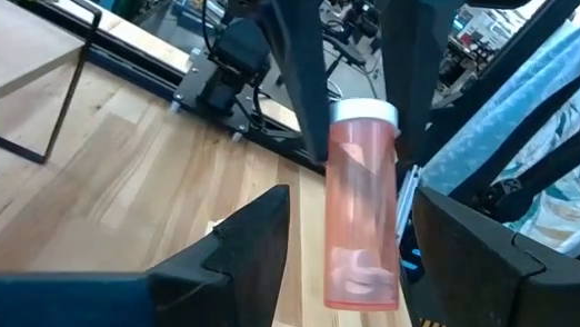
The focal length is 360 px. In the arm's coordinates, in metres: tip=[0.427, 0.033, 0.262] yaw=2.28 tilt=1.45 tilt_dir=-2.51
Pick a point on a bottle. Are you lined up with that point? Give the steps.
Bottle: pixel (361, 273)
Spot straight below the gripper: (348, 215)
Offset right in the image ≈ 0.011 m
Offset up in the image ≈ -0.010 m
Image right, in the arm's axes = (cos(yaw), sin(yaw)) = (cos(2.28), sin(2.28)) = (-0.651, 0.759)
Image up, in the arm's axes = (-sin(yaw), cos(yaw)) = (-0.759, -0.651)
Move = offset right × image right + offset up × image up = 0.011 × (-0.651, 0.759) + (-0.010) × (-0.759, -0.651) = (0.000, 0.015) m
Target = tip + move = (0.427, 0.033) + (0.000, 0.015) = (0.427, 0.048) m
Length of the move = √(0.000² + 0.015²) = 0.015 m
Lined up (within 0.02 m)? 0.015 < 0.02, so yes
